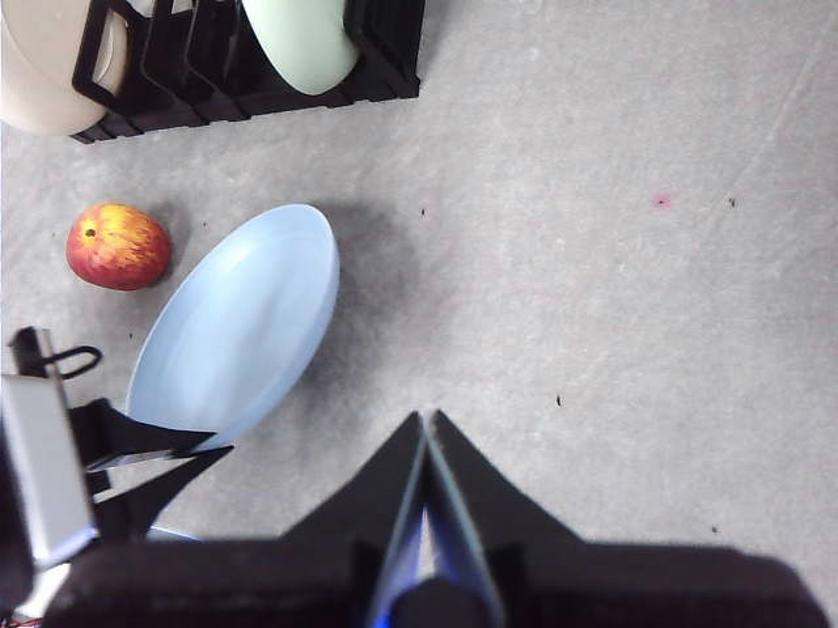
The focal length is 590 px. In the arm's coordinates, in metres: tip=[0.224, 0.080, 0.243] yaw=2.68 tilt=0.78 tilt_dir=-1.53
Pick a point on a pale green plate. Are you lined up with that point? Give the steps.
Pale green plate: pixel (303, 38)
Spot straight below the gripper: (600, 468)
Offset right in the picture ≈ -0.135 m
Offset up in the picture ≈ 0.241 m
Picture right, in the arm's axes = (cos(yaw), sin(yaw)) = (cos(2.68), sin(2.68)) = (-0.895, 0.445)
Picture up, in the arm's axes = (-sin(yaw), cos(yaw)) = (-0.445, -0.895)
Move = offset right × picture right + offset up × picture up = -0.135 × (-0.895, 0.445) + 0.241 × (-0.445, -0.895) = (0.014, -0.276) m
New position = tip + move = (0.224, 0.080) + (0.014, -0.276) = (0.238, -0.196) m
Distance to move = √(0.014² + (-0.276)²) = 0.276 m
Lined up (within 0.02 m)? 0.276 ≥ 0.02, so no
